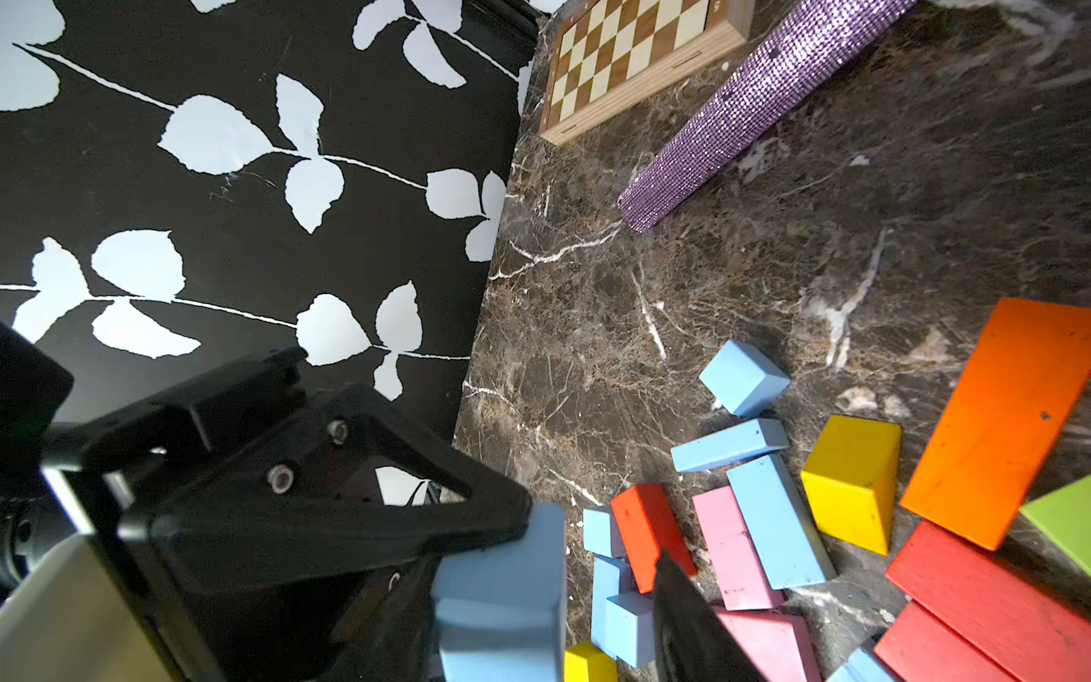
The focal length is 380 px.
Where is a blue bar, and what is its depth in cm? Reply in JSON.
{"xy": [502, 595], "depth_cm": 8.4}
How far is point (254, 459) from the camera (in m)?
0.096
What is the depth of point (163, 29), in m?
0.414
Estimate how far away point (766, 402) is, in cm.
22.8
